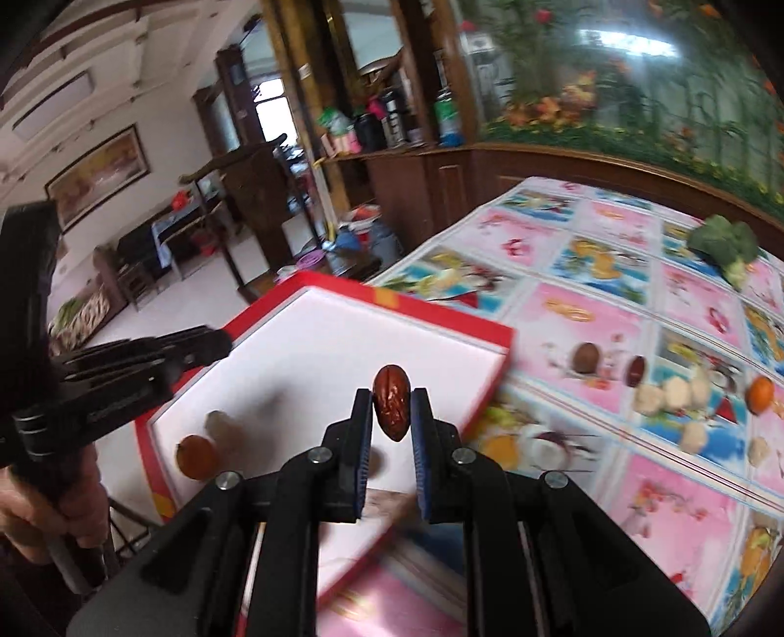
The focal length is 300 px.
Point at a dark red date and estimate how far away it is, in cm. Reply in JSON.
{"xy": [390, 385], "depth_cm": 12.1}
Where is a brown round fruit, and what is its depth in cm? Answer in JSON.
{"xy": [197, 458], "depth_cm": 16.7}
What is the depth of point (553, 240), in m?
0.36
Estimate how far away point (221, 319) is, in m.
1.92
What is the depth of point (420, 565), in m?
0.13
